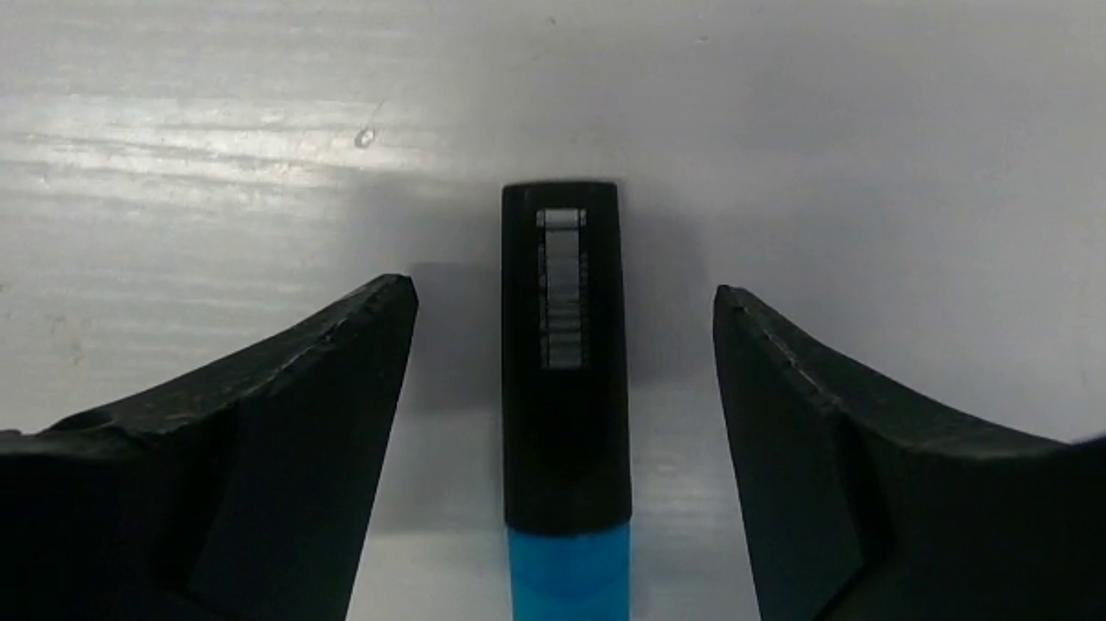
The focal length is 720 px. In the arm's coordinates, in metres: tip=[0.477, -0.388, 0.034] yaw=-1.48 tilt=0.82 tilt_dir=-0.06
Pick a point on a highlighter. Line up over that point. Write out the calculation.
Highlighter: pixel (564, 368)
Spot straight below the gripper: (558, 298)
Error right in the picture ~ 0.001 m
Error up in the picture ~ -0.013 m
Picture right, in the arm's axes = (cos(yaw), sin(yaw)) = (cos(-1.48), sin(-1.48)) = (0.091, -0.996)
Picture up, in the arm's axes = (-sin(yaw), cos(yaw)) = (0.996, 0.091)
Move = error right * picture right + error up * picture up = 0.001 * (0.091, -0.996) + (-0.013) * (0.996, 0.091) = (-0.013, -0.002) m
Target = tip + move = (0.477, -0.388) + (-0.013, -0.002) = (0.464, -0.390) m
Distance to move = sqrt((-0.013)**2 + (-0.002)**2) = 0.013 m
Lined up before the move (within 0.02 m)? 0.013 < 0.02, so yes
